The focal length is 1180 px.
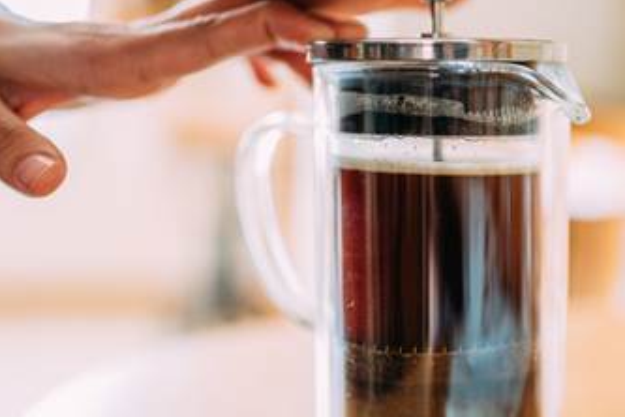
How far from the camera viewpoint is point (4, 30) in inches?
30.9

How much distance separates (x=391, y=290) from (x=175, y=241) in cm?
327

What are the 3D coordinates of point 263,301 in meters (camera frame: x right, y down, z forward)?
(-0.15, 0.29, 3.66)

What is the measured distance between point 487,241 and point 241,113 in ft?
9.16

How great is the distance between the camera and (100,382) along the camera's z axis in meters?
0.83

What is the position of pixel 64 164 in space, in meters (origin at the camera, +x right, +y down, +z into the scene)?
(-0.13, -0.02, 0.64)

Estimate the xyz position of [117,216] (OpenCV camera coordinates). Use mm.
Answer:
(-608, 26, 3738)

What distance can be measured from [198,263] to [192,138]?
53cm

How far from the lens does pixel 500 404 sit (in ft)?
1.87

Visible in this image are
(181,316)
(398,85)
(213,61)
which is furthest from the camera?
(181,316)

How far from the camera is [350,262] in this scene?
57 cm

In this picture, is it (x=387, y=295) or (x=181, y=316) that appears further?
(x=181, y=316)

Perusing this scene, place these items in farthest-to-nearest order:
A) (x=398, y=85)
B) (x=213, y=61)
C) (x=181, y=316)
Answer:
(x=181, y=316) → (x=213, y=61) → (x=398, y=85)

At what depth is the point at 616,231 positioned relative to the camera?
2.07 m

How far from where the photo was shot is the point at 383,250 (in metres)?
0.56

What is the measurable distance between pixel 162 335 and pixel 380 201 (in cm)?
289

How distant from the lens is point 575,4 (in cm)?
320

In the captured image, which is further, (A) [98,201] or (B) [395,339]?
(A) [98,201]

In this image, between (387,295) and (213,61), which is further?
(213,61)

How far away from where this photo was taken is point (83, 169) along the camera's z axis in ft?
12.1

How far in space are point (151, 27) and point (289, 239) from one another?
103 inches

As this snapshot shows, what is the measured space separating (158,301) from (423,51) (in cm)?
325

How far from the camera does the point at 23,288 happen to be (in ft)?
12.1
